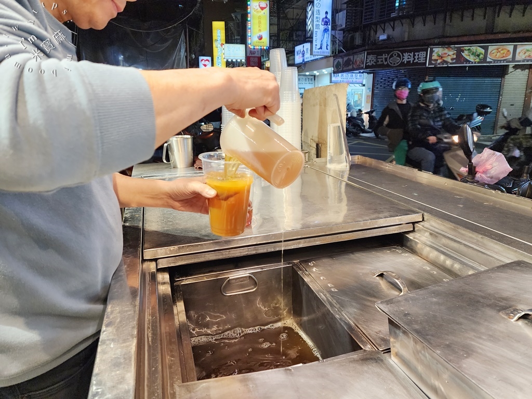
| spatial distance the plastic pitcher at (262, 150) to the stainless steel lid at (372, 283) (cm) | 36.0 |
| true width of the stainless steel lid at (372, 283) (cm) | 26.8 |
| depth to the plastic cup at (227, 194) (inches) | 30.7 |
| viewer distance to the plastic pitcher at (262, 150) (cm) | 76.9 |
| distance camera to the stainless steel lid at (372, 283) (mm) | 878 |
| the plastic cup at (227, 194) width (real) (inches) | 3.2 |
